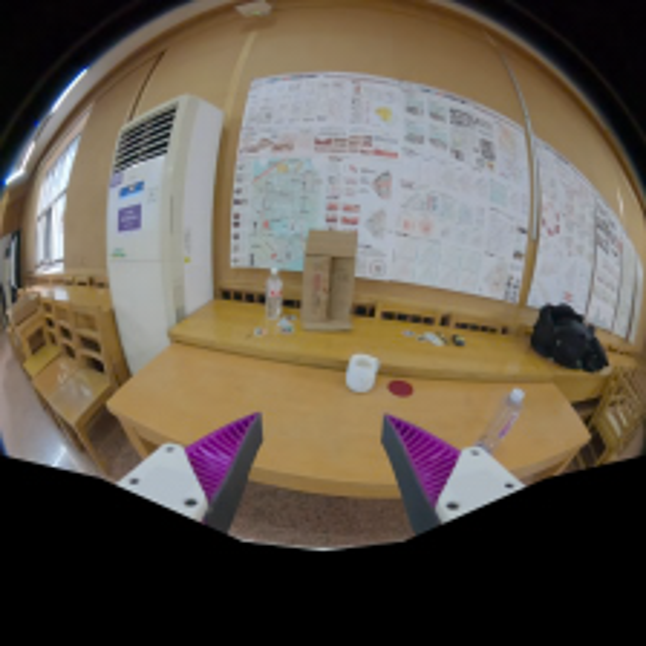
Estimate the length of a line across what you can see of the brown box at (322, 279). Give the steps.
True size ≈ 21.7 cm
Opposite edges: (303, 278), (352, 282)
Size in pixels = sqrt((352 - 303)^2 + (282 - 278)^2) = 49 px
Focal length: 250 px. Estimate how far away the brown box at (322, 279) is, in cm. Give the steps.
Distance from the camera = focal length * true size / size in pixels = 250 * 21.7 / 49 = 110.7 cm
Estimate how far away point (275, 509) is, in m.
0.973
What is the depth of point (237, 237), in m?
1.234
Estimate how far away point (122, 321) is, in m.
1.045
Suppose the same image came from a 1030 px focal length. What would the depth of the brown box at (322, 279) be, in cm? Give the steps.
Distance from the camera = focal length * true size / size in pixels = 1030 * 21.7 / 49 = 456.1 cm
